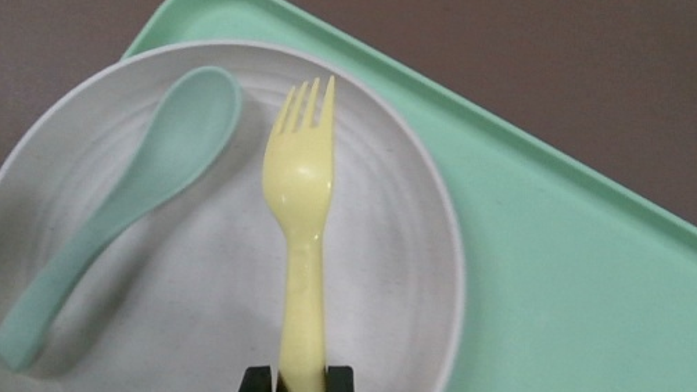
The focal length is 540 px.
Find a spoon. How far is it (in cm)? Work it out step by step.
Pixel: (194, 122)
Endpoints: (14, 371), (228, 74)
Apparent span = √((228 − 14)² + (371 − 74)²) = 366 px
True span ≈ 14.4 cm
Distance from the camera = focal length × true span / apparent span = 540 × 14.4 / 366 = 21.2 cm
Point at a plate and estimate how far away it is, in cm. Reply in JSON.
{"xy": [175, 309], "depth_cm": 22.7}
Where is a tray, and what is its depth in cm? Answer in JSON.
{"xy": [615, 364], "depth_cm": 21.5}
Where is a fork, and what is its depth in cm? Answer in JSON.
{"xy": [298, 158], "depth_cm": 17.5}
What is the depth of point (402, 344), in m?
0.211
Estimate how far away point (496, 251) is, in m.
0.227
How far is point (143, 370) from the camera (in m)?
0.222
